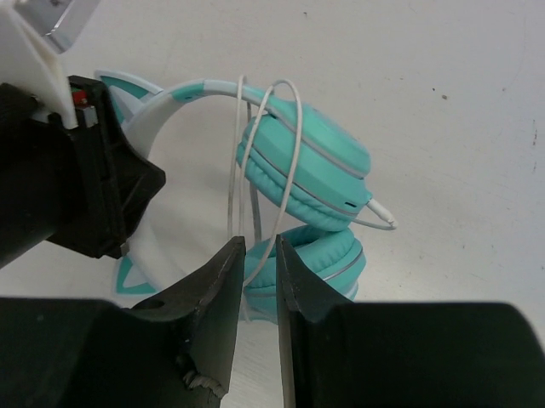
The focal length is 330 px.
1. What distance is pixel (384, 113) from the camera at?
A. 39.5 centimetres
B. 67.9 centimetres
A
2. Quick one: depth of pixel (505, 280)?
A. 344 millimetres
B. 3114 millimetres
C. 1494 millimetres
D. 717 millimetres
A
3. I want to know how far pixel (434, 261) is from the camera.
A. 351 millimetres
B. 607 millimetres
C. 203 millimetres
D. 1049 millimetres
A
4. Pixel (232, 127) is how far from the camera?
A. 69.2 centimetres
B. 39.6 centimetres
B
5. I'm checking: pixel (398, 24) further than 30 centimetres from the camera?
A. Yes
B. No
A
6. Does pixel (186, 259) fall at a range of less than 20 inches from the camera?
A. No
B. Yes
B
